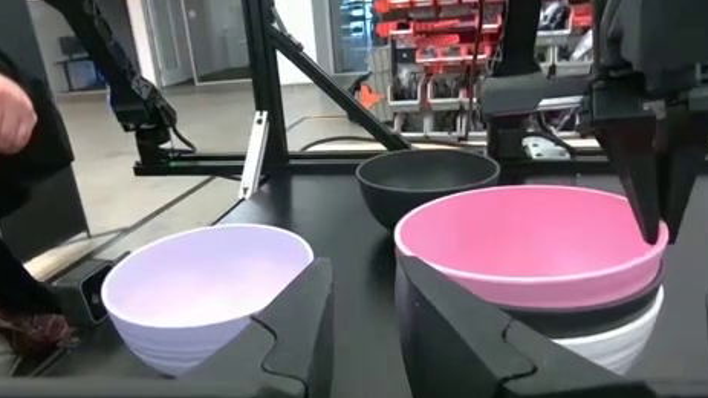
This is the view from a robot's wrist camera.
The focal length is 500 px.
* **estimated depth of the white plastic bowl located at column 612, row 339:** 26.6 centimeters
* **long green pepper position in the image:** not in the image
